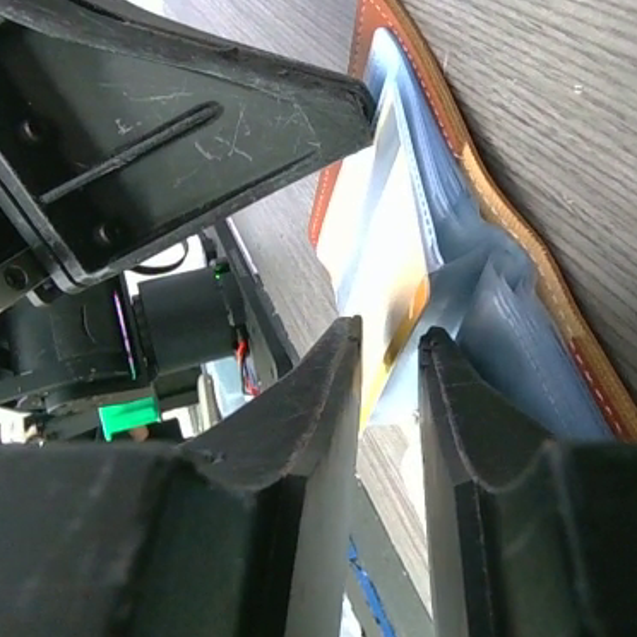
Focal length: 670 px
Query: Is the brown cover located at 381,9 less than 0.16 m from the gripper's fingertips? Write 1 for yes and 0 for no.
Result: 1
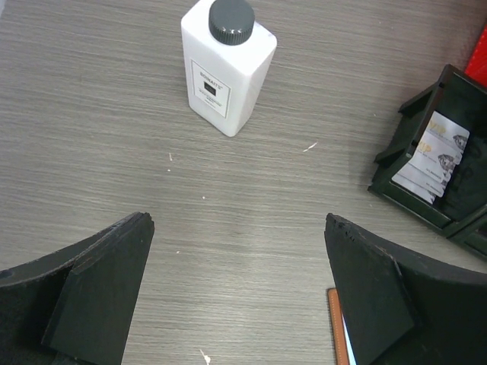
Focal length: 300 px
Query: Is the white bottle located at 229,49 less than 0.3 m from the gripper's fingertips? Write 1 for yes and 0 for no.
Result: 1
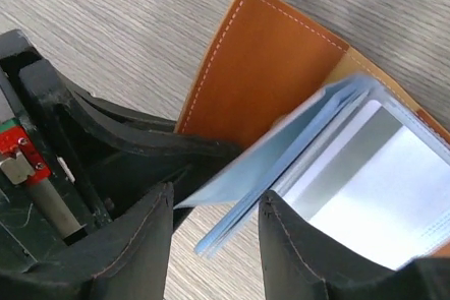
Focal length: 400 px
Query: Is the brown cover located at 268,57 less than 0.1 m from the gripper's fingertips? Write 1 for yes and 0 for no.
Result: 1
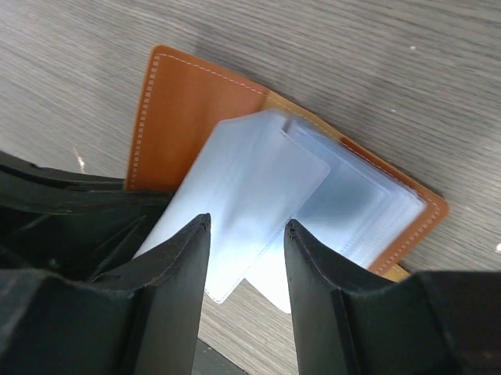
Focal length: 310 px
Query: Is the brown cover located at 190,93 less than 0.09 m from the gripper's fingertips? Write 1 for yes and 0 for no.
Result: 1
